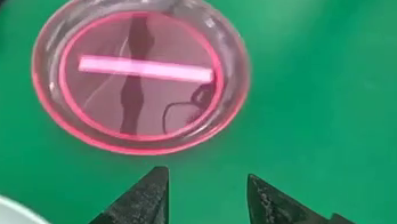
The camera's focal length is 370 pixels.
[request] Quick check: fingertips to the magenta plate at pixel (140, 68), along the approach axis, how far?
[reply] It's 7.1 in.
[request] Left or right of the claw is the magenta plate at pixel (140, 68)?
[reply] Should be left.
